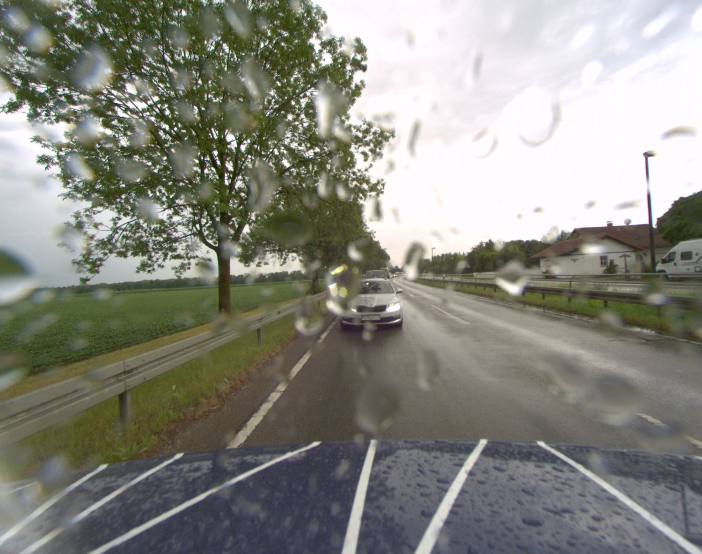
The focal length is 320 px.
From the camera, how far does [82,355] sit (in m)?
14.0

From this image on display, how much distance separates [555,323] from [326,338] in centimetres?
954

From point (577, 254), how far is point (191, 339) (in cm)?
3794

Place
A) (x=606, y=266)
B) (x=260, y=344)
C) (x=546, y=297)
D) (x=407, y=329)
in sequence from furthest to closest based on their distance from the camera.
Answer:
(x=606, y=266) → (x=546, y=297) → (x=407, y=329) → (x=260, y=344)

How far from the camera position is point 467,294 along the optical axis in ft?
76.6

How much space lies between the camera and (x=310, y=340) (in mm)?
8587

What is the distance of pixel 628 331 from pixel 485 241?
65318mm

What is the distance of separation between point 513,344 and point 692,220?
2519cm

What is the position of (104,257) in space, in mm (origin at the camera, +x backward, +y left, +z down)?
(-11521, 8162, -642)

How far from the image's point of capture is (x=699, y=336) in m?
6.30

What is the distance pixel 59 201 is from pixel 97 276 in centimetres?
378

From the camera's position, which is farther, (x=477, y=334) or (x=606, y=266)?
(x=606, y=266)

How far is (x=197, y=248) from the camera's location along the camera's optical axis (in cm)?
1626

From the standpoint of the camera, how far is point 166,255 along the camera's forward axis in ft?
49.9

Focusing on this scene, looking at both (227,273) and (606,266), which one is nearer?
(227,273)

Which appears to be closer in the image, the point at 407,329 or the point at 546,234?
the point at 407,329

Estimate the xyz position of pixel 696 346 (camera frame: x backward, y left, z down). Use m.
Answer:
(-6.35, -7.39, 1.49)

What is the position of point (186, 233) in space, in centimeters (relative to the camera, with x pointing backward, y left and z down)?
(-1640, 785, -209)

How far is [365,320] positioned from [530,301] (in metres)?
9.49

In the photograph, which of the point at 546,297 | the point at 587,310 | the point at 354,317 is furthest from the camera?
the point at 546,297

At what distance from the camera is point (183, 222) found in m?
15.9

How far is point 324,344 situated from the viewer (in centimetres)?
797

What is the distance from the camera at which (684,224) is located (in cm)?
2116
